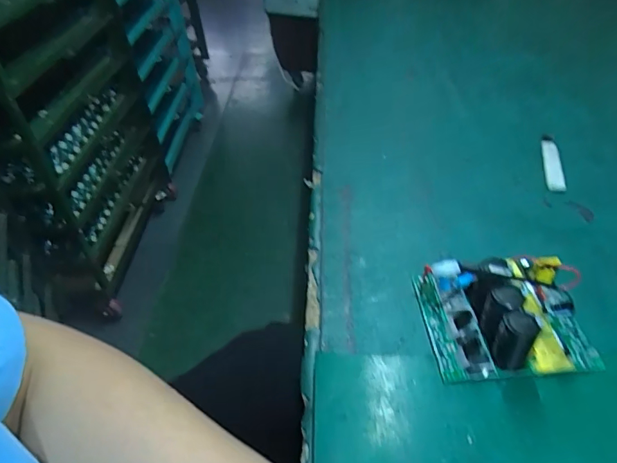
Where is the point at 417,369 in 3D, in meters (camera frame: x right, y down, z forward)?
(0.096, 0.122, 0.399)

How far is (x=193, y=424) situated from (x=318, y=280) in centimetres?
23.3

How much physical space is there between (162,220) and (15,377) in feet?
5.104

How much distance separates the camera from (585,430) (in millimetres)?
354

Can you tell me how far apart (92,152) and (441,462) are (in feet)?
4.211

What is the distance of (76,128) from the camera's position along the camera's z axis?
4.072ft

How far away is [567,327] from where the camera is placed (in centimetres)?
42.2

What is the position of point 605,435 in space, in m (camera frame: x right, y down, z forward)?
(0.230, 0.158, 0.350)

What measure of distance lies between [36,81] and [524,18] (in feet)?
4.332

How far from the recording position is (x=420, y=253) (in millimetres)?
500

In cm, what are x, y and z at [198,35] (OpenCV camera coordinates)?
(-63.9, -114.5, 262.7)

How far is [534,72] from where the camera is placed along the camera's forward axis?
0.877m

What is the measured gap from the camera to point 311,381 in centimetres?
39.4

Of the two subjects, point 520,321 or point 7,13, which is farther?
point 7,13

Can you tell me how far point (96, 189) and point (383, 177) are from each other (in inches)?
39.80

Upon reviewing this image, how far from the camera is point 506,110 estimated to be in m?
0.761

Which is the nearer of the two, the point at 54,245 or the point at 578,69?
the point at 578,69

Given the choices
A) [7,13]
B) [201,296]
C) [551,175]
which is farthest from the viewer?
[201,296]

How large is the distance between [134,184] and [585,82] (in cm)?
137.5

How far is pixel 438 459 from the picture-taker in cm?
34.4

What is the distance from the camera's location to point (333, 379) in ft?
1.286

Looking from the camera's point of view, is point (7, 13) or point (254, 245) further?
point (254, 245)

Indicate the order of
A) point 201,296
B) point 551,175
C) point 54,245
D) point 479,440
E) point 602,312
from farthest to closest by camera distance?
point 201,296 > point 54,245 > point 551,175 > point 602,312 > point 479,440
